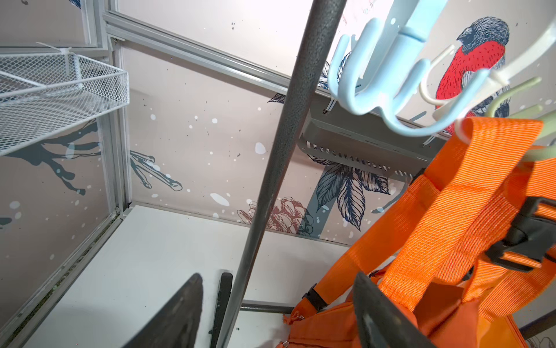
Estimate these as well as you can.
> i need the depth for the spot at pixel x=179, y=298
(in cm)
7.6
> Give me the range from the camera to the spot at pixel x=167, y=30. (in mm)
391
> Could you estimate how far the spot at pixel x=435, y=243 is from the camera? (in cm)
17.4
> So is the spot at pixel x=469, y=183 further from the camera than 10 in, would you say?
no
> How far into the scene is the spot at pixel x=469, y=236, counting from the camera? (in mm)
194
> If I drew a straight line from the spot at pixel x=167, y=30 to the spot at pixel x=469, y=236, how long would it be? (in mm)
559
